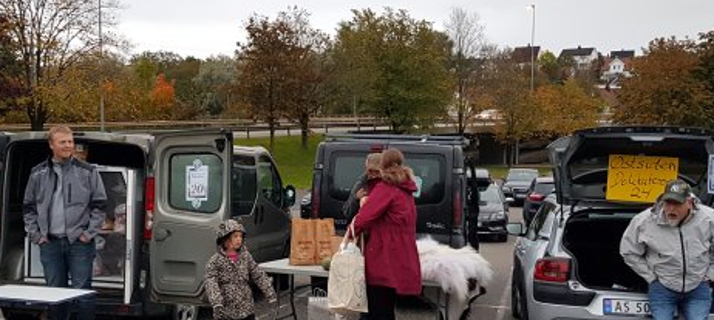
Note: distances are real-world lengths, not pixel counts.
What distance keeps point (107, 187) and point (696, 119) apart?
49397 millimetres

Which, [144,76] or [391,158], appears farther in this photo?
[144,76]

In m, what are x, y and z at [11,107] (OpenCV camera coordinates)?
(-14.66, -2.24, 33.71)

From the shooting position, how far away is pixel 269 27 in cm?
4277

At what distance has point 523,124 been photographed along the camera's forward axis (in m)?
57.1

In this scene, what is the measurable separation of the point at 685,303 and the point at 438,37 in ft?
158

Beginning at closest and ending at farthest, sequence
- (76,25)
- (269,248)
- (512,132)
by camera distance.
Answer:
(269,248) < (76,25) < (512,132)

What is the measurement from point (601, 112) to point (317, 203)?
2496 inches

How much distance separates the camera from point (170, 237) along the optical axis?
22.6 feet

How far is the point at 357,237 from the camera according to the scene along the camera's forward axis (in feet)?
19.9

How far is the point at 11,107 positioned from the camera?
3371cm

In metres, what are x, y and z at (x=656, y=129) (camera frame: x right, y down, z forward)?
(2.59, -0.26, 7.18)

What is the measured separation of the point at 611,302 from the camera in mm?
5979

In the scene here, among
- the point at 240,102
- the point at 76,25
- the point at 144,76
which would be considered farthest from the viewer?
the point at 144,76

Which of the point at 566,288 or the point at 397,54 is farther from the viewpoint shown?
the point at 397,54

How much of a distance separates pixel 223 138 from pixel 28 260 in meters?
2.27

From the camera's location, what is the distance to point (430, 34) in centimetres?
4883

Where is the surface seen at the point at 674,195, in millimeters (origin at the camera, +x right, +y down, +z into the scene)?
(2166, 246, 5642)

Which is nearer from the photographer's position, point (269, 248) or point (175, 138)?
point (175, 138)

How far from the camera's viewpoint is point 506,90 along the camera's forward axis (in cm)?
5671

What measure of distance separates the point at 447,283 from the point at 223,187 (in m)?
2.14

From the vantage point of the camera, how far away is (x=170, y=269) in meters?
6.89

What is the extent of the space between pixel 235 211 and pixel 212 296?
2248mm
